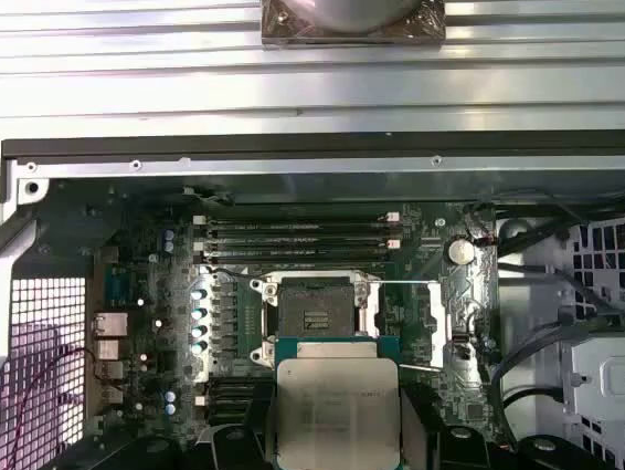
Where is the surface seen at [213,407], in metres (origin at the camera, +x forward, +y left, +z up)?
(0.333, 0.075, -0.131)

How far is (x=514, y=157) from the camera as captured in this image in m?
0.199

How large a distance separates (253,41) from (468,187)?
22.6cm

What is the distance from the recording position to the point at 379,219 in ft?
1.127

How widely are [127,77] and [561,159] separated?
13.53 inches

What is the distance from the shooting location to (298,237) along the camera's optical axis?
0.346 meters

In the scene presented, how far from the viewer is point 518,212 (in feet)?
1.181

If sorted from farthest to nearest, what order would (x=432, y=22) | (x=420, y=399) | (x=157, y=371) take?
(x=432, y=22), (x=157, y=371), (x=420, y=399)

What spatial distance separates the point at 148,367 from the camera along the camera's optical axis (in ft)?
1.107

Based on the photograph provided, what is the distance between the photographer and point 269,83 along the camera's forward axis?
378 mm

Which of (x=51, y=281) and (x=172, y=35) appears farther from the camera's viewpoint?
(x=172, y=35)

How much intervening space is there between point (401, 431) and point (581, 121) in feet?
1.087

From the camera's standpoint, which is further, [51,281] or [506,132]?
[51,281]

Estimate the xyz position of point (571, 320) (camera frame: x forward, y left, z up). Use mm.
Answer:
(349, -208, -68)

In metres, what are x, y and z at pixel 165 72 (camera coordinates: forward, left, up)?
(0.379, 0.128, 0.141)

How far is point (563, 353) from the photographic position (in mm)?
267

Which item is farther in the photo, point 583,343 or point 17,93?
point 17,93

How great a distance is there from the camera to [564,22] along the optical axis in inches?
14.64

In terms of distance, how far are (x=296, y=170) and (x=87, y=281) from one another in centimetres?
20.1

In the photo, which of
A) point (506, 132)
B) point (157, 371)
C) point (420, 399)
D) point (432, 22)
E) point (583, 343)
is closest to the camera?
point (420, 399)

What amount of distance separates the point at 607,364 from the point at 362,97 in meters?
0.262

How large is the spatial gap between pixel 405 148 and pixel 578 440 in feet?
0.977

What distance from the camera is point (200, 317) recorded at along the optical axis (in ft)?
1.113
